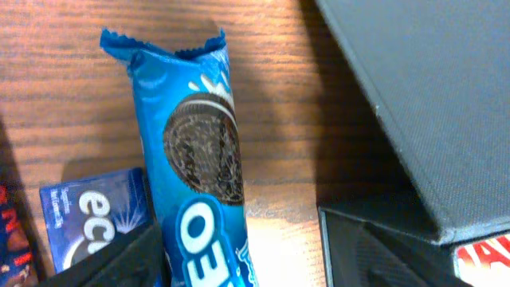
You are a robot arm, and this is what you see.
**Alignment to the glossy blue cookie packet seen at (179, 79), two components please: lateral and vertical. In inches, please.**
About 1.1 inches to the left and 2.0 inches up.

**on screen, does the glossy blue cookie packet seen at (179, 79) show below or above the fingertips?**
In the camera image, the glossy blue cookie packet seen at (179, 79) is above the fingertips.

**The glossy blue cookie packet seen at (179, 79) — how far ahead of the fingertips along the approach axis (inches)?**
1.1 inches.

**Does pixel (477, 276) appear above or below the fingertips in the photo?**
Pixel (477, 276) appears below the fingertips in the photo.

